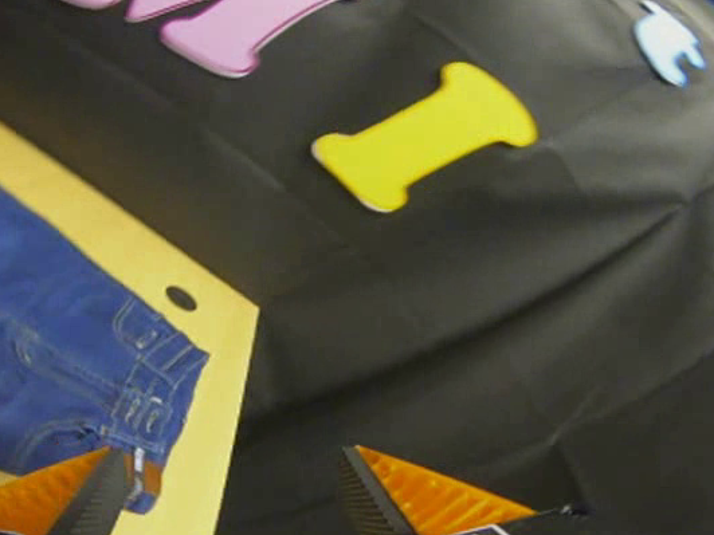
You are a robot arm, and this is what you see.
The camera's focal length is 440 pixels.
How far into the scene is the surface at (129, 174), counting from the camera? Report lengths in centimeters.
around 54.8 centimeters

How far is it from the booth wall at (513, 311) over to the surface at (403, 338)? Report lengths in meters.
around 0.205 meters

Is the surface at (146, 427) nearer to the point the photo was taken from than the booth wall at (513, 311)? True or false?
true

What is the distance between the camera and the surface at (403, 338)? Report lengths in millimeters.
around 739 millimeters

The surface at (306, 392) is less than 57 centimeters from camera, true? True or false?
false

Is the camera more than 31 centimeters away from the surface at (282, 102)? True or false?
true

